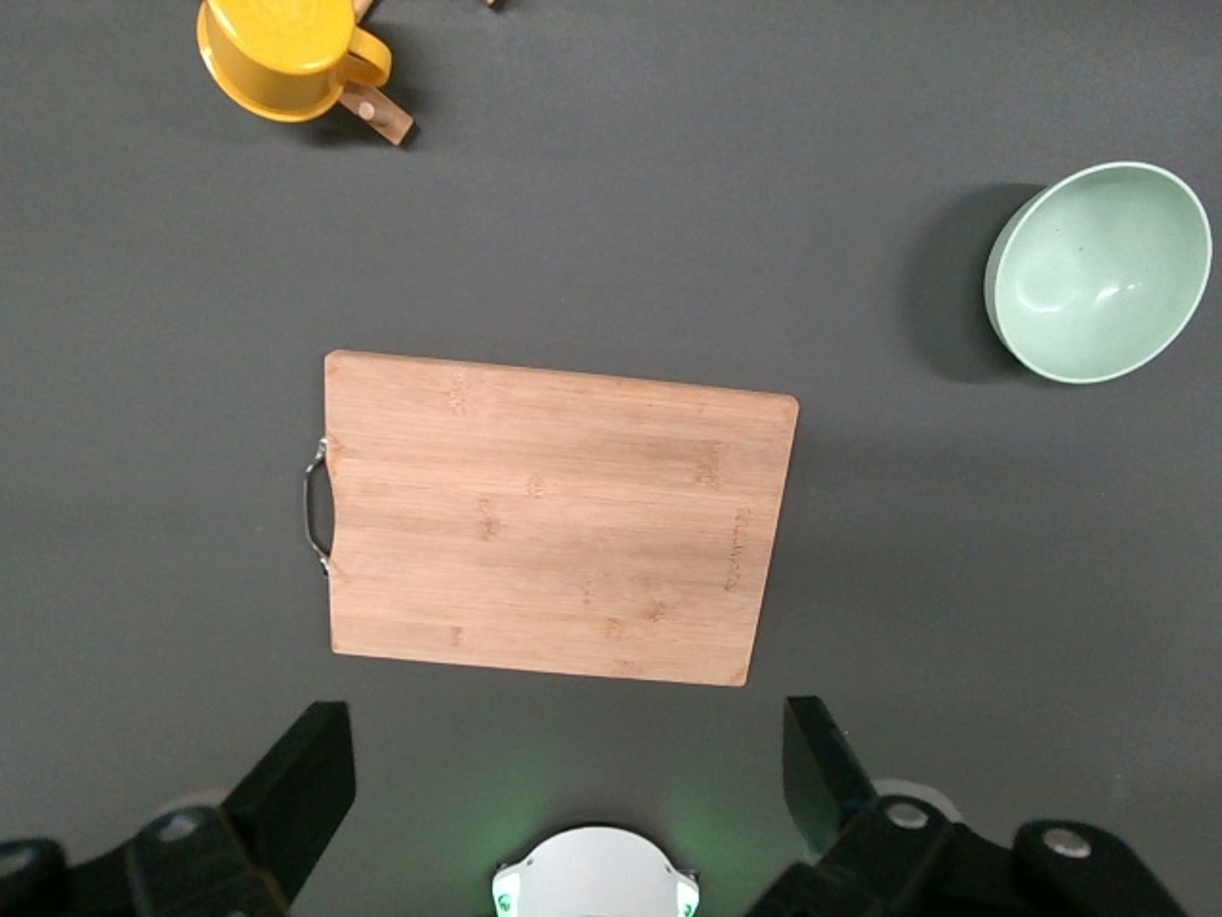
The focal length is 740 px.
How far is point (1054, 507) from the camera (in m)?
0.563
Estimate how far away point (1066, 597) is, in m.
0.587
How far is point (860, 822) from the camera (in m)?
0.105
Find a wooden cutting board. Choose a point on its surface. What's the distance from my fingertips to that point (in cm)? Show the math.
Where the fingertips would meet: pixel (570, 746), depth: about 16.4 cm
Wooden cutting board: pixel (537, 520), depth: about 54.9 cm
Ahead = object depth - fingertip depth = 54.9 - 16.4 = 38.5 cm
Right of the fingertips: about -4.8 cm
Down from the fingertips: about -2.2 cm
Total distance = sqrt(ahead^2 + right^2 + down^2) = sqrt(38.5^2 + (-4.8)^2 + (-2.2)^2) = 38.9 cm
